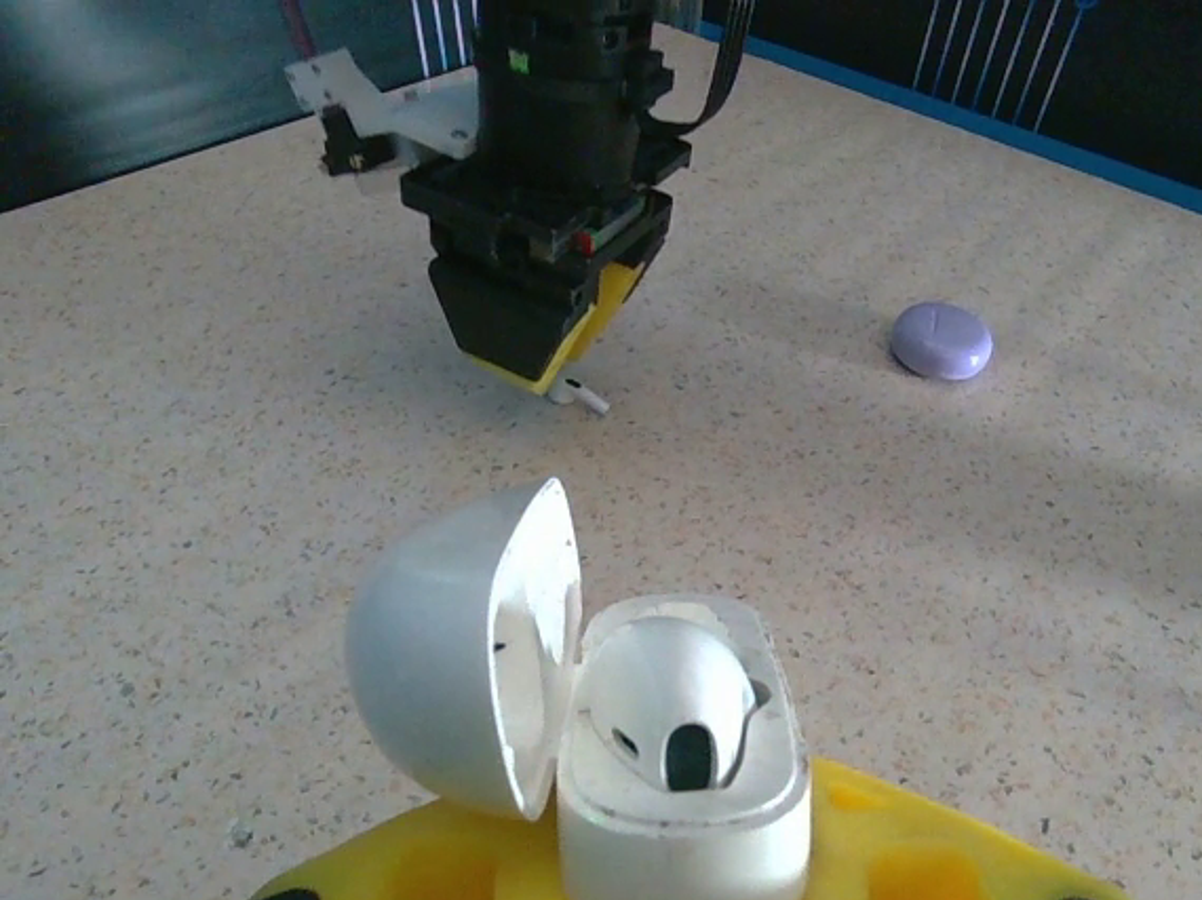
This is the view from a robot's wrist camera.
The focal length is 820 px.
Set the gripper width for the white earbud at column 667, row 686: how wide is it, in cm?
1.5 cm
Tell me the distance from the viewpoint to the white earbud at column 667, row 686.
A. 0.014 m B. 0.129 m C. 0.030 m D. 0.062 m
D.
